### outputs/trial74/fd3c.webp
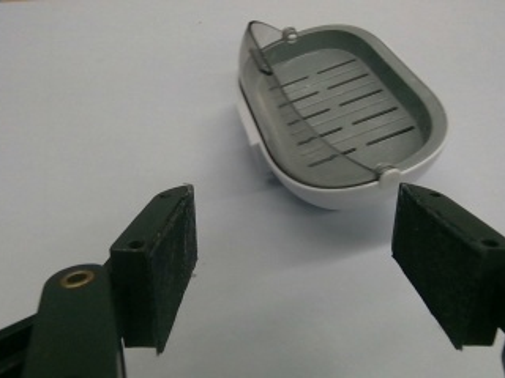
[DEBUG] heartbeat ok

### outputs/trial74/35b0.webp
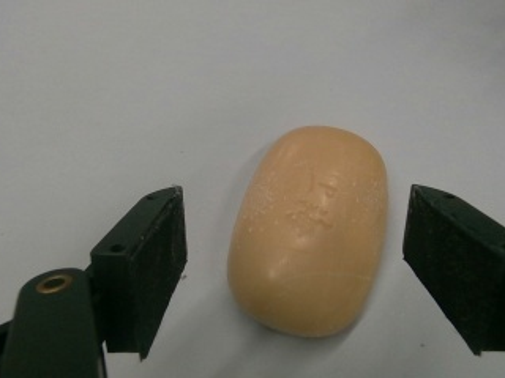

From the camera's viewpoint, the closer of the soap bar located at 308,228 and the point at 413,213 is the point at 413,213.
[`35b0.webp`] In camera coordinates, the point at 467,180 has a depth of 161 mm.
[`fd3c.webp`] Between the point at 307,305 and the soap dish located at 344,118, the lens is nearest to the point at 307,305.
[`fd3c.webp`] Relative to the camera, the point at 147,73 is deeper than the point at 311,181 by 113 mm.
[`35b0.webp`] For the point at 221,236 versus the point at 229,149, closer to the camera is the point at 221,236.
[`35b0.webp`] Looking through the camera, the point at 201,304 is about 139 mm away.
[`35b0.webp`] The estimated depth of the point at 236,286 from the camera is 128 mm.
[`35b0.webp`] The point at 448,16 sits 226 mm from the camera.
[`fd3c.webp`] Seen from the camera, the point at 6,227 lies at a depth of 174 mm.
